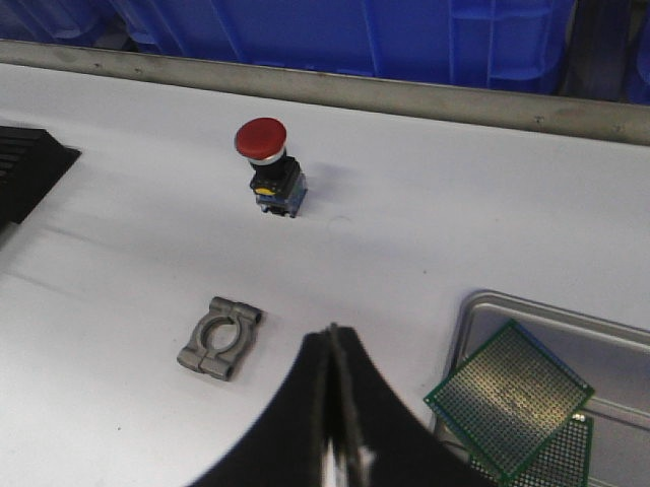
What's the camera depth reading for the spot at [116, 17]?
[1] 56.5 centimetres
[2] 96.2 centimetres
[1]
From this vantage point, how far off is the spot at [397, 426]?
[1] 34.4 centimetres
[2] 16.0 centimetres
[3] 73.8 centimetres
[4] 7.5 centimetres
[4]
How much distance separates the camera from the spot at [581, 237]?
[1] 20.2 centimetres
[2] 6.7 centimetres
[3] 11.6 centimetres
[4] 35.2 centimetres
[4]
